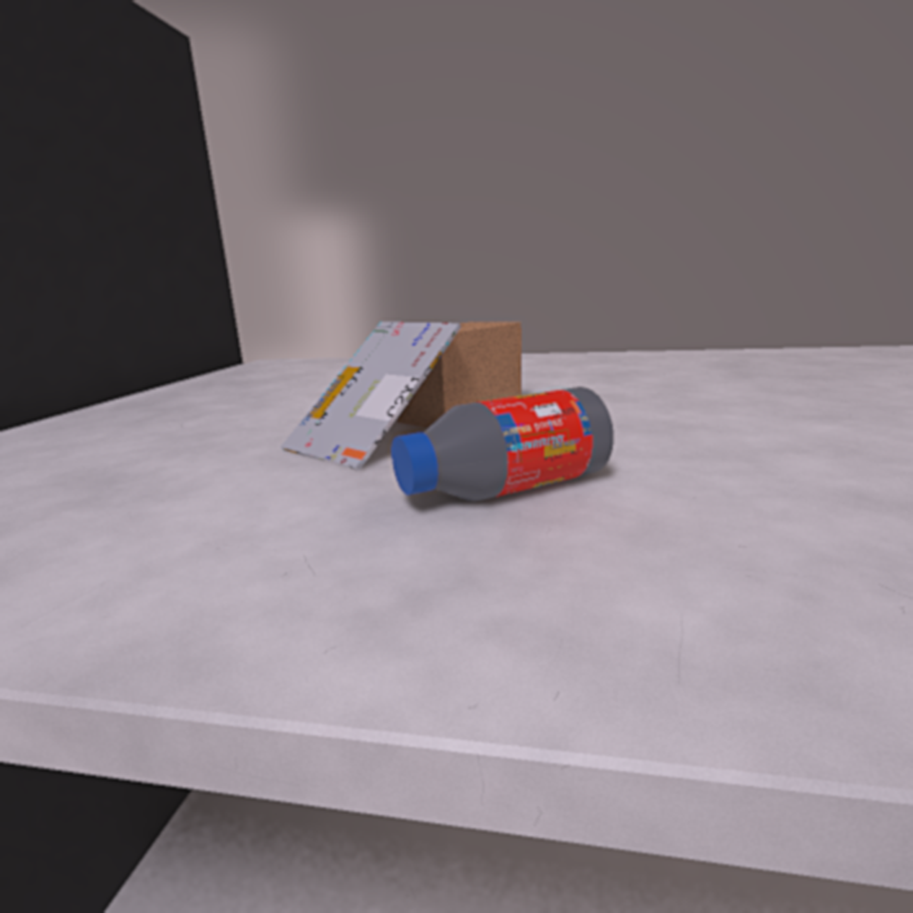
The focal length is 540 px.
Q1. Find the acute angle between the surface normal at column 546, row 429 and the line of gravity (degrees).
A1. 61

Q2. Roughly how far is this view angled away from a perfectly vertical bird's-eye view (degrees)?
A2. 72

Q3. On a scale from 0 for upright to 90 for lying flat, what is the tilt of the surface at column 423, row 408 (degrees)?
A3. 0

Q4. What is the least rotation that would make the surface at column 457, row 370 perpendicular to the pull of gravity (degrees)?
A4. 90

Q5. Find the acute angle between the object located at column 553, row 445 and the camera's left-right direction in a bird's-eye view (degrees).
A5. 27

